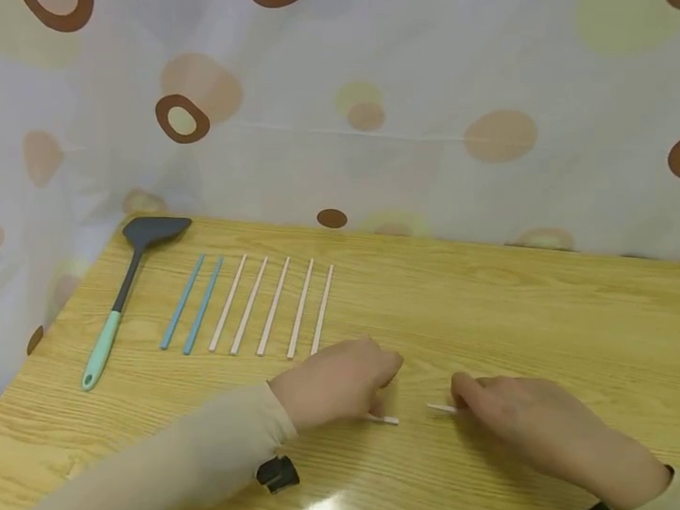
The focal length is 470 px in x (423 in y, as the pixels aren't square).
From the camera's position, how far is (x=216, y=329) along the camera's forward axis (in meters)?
0.565

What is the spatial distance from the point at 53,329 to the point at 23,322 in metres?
0.056

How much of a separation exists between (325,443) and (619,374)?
0.323 meters

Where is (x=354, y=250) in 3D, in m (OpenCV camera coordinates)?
(0.019, -0.007, 0.665)

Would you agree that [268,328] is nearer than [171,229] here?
Yes

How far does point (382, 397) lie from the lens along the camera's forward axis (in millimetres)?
501

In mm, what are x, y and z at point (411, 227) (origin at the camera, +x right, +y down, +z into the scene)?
(100, -43, 678)

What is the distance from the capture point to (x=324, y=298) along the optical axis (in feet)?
1.982

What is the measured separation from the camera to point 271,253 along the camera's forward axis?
0.655m

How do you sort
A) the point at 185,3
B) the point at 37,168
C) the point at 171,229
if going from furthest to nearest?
1. the point at 171,229
2. the point at 37,168
3. the point at 185,3

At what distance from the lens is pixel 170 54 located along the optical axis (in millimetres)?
489

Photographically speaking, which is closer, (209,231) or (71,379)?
(71,379)

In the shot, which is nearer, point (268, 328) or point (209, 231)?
point (268, 328)

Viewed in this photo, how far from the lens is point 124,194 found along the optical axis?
66.5 cm

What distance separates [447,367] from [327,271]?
0.653 feet

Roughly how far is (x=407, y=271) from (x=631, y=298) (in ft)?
0.858

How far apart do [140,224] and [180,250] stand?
89mm

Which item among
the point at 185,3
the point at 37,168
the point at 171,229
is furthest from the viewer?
the point at 171,229

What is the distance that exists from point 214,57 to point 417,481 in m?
0.518

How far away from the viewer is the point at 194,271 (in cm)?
63.2

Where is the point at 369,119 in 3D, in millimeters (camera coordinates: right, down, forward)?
(33, -173, 542)

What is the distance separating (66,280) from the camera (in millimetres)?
602

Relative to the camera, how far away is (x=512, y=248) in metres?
0.673
